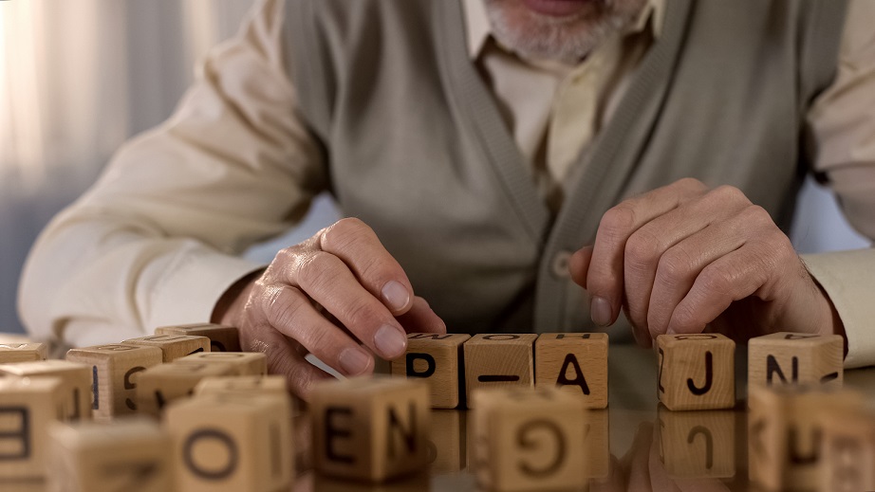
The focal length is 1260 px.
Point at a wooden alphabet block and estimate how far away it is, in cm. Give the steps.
Pixel: (370, 427)
Edge pixels: (313, 431), (428, 422)
Size in pixels = √((428 - 313)² + (431 - 422)²) = 115 px
Real size ≈ 3.8 cm
Depth = focal length × real size / size in pixels = 1260 × 3.8 / 115 = 41.6 cm
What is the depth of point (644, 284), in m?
0.539
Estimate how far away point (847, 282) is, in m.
0.584
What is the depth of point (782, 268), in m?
0.533
